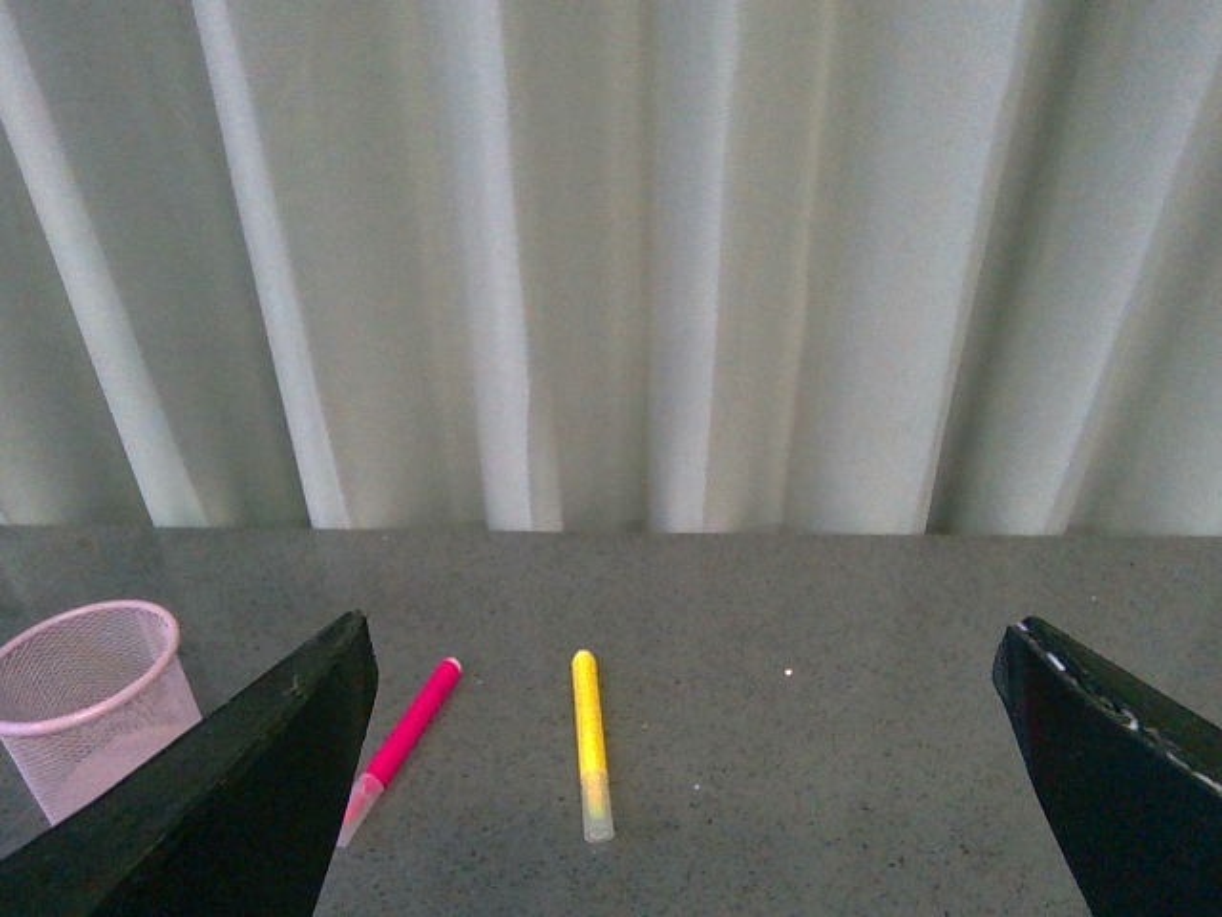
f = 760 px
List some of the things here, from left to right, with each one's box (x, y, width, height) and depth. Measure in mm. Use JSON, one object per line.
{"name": "pink mesh basket", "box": [0, 600, 200, 225], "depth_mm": 399}
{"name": "pink marker", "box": [338, 657, 124, 191], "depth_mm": 430}
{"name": "yellow marker", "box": [571, 650, 44, 192], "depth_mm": 424}

